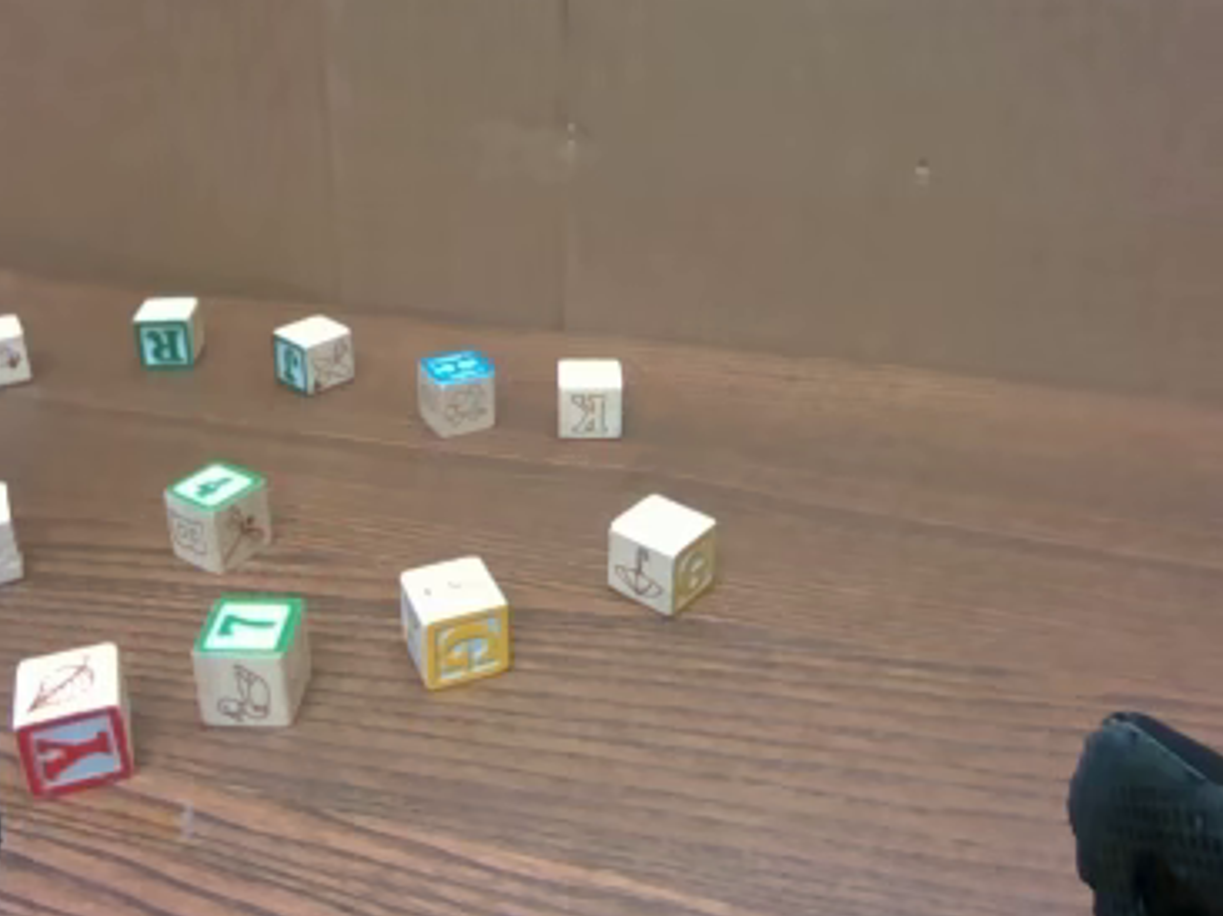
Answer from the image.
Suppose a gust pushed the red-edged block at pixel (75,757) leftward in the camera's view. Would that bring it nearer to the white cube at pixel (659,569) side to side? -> no
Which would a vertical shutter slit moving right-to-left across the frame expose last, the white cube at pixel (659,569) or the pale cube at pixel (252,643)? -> the pale cube
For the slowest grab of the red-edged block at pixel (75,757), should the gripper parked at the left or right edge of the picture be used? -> right
